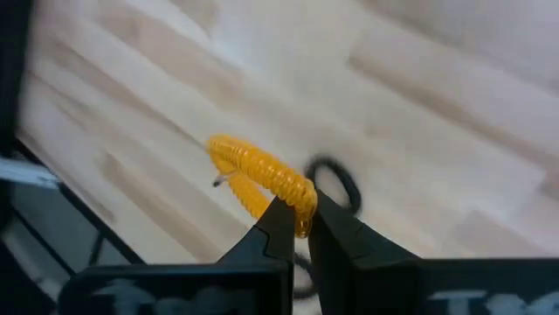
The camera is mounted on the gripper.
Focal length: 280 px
Checking: how far is the spot at pixel <512, 230> from my camera right now? Reply in plain English.
Answer:
The spot at pixel <512, 230> lies at roughly 194 mm from the camera.
Checking: how far is the spot at pixel <530, 17> from my camera right now? Reply in plain English.
Answer:
The spot at pixel <530, 17> lies at roughly 174 mm from the camera.
Checking: how far is the spot at pixel <151, 223> from my camera right now? Reply in plain English.
Answer:
The spot at pixel <151, 223> lies at roughly 346 mm from the camera.
